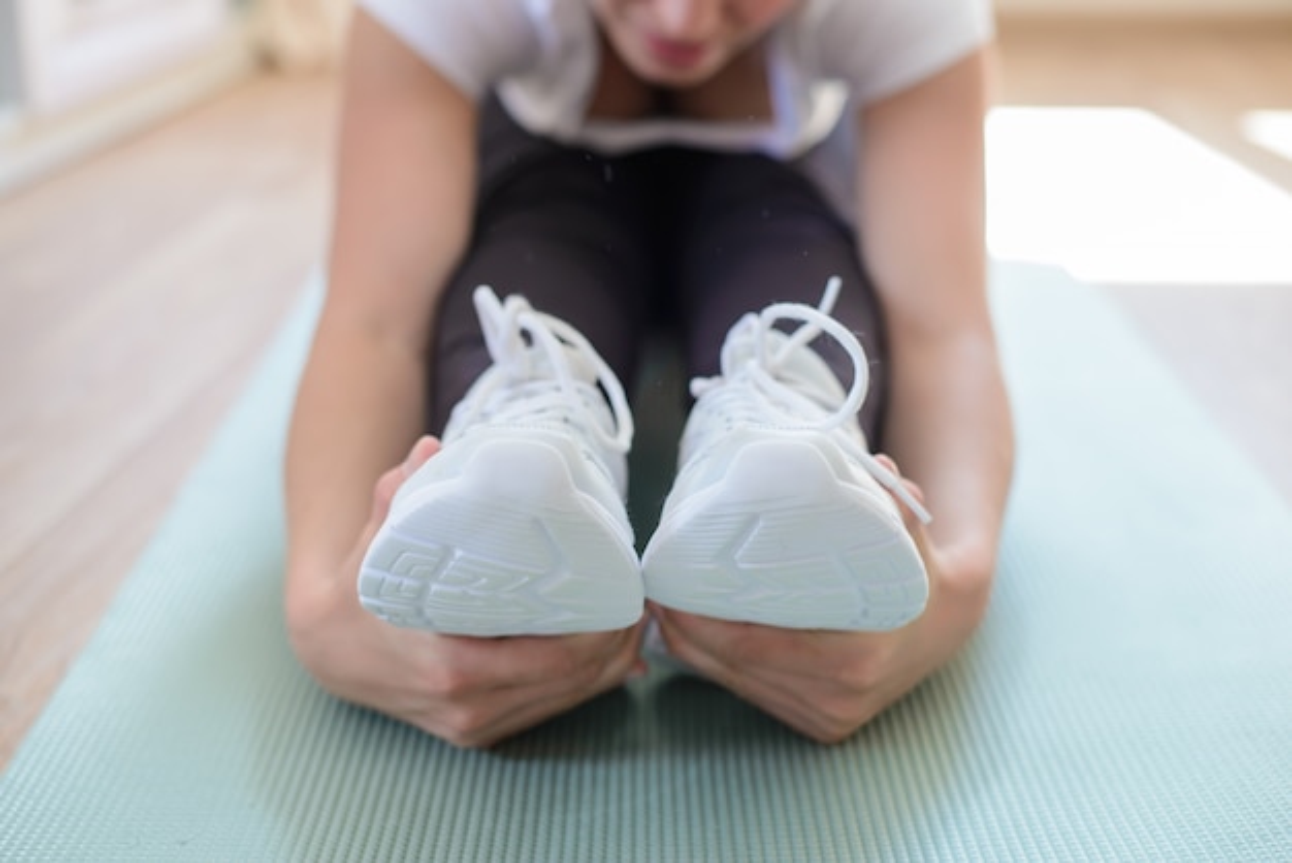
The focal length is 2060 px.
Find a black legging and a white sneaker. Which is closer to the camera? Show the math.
Black legging: pixel (649, 252), depth ≈ 115.3 cm
White sneaker: pixel (783, 494), depth ≈ 76.5 cm
Compare the depths: 76.5 < 115.3
Answer: white sneaker
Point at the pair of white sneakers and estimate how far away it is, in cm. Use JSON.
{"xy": [719, 515], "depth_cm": 77.6}
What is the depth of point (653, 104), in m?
1.214
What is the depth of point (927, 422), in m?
1.015
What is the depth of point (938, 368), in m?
1.044
